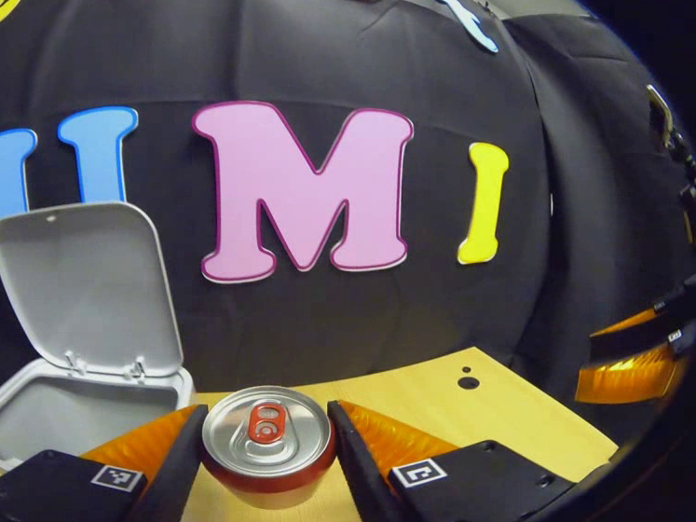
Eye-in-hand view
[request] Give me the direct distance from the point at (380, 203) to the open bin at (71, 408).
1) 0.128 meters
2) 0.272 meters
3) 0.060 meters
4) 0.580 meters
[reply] 4
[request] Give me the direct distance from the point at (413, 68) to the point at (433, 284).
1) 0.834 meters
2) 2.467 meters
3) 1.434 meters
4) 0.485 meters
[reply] 4
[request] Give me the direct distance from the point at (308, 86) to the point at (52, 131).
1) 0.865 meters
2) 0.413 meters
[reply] 2
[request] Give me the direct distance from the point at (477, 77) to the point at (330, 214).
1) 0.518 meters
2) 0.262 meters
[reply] 1
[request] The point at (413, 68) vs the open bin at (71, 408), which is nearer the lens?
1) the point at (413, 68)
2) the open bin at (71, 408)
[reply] 2
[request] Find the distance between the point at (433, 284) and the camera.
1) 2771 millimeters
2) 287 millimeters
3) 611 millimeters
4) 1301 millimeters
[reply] 3
